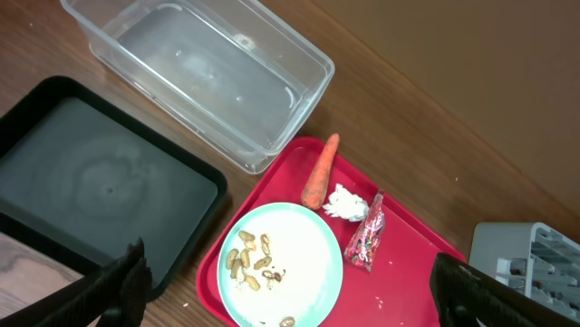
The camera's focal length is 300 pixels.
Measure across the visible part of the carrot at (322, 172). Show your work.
Actual span ~ 12.8 cm
Edge pixels: (308, 207), (338, 136)
Span in the image = sqrt((338 - 308)**2 + (207 - 136)**2) = 77 px
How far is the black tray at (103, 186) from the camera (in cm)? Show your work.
Actual span ~ 19.7 cm
Edge pixels: (51, 256), (136, 120)
Span in the image = sqrt((136 - 51)**2 + (256 - 120)**2) = 160 px
Distance from the camera = focal length * actual span / span in the image = 300 * 19.7 / 160 = 36.9 cm
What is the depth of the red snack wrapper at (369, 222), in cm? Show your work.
Actual span ~ 12.9 cm
Edge pixels: (356, 265), (380, 190)
Span in the image = sqrt((380 - 356)**2 + (265 - 190)**2) = 79 px
Distance from the camera = focal length * actual span / span in the image = 300 * 12.9 / 79 = 49.0 cm
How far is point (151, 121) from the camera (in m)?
0.435
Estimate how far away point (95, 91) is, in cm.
42.2
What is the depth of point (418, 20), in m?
0.517
